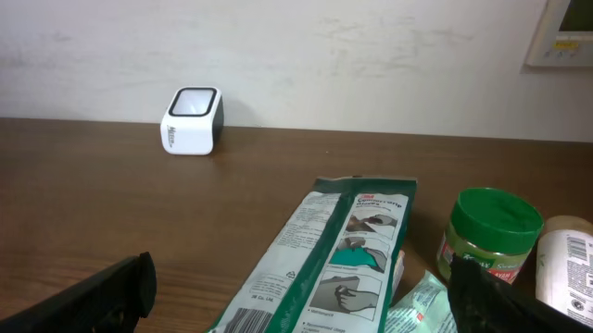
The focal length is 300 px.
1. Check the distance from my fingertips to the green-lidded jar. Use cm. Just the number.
22.0
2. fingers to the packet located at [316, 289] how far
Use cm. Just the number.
17.4
